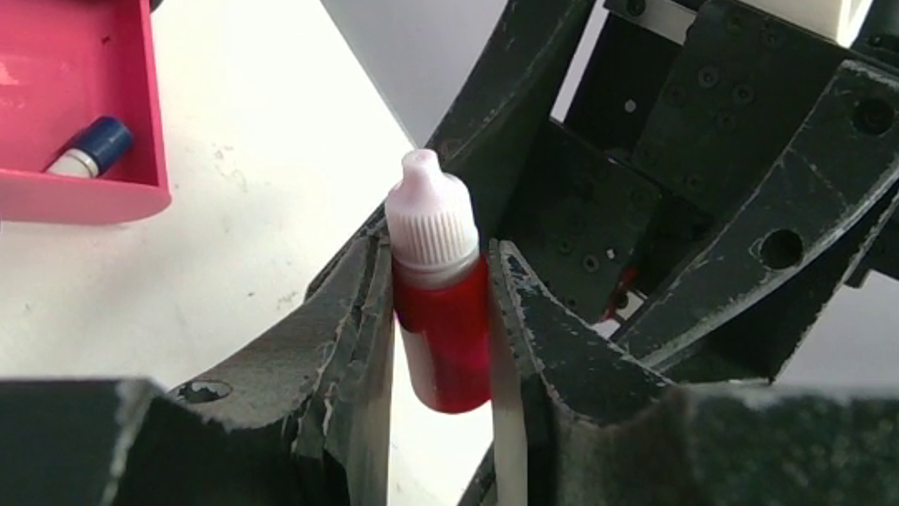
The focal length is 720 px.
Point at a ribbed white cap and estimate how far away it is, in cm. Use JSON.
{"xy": [428, 209], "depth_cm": 12.8}
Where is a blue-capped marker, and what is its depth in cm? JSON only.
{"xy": [102, 143], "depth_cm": 32.9}
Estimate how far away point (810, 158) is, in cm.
15.6
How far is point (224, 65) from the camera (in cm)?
45.8
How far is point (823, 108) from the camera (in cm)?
15.8
